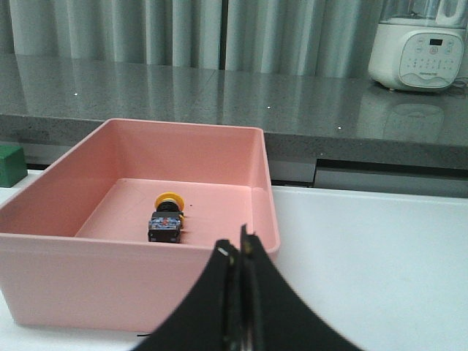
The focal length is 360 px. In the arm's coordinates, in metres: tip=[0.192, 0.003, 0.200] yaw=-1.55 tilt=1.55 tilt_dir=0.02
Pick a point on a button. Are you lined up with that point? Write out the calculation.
Button: at (166, 217)
Spot straight below the gripper: below the image
Gap right in the image ~ -0.080 m
Gap up in the image ~ 0.288 m
Image right, in the arm's axes = (cos(yaw), sin(yaw)) = (cos(-1.55), sin(-1.55)) = (0.021, -1.000)
Image up, in the arm's axes = (-sin(yaw), cos(yaw)) = (1.000, 0.021)
Move = gap right * image right + gap up * image up = -0.080 * (0.021, -1.000) + 0.288 * (1.000, 0.021) = (0.286, 0.086) m
New position = tip + move = (0.192, 0.003) + (0.286, 0.086) = (0.478, 0.089) m
Length of the move = sqrt(0.286**2 + 0.086**2) = 0.299 m
Lined up (within 0.02 m)? 0.299 >= 0.02, so no
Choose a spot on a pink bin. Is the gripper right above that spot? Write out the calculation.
Pink bin: at (44, 263)
Spot straight below the gripper: below the image
Gap right in the image ~ -0.149 m
Gap up in the image ~ 0.141 m
Image right, in the arm's axes = (cos(yaw), sin(yaw)) = (cos(-1.55), sin(-1.55)) = (0.021, -1.000)
Image up, in the arm's axes = (-sin(yaw), cos(yaw)) = (1.000, 0.021)
Move = gap right * image right + gap up * image up = -0.149 * (0.021, -1.000) + 0.141 * (1.000, 0.021) = (0.138, 0.152) m
New position = tip + move = (0.192, 0.003) + (0.138, 0.152) = (0.330, 0.155) m
Length of the move = sqrt(0.138**2 + 0.152**2) = 0.205 m
Lined up (within 0.02 m)? 0.205 >= 0.02, so no
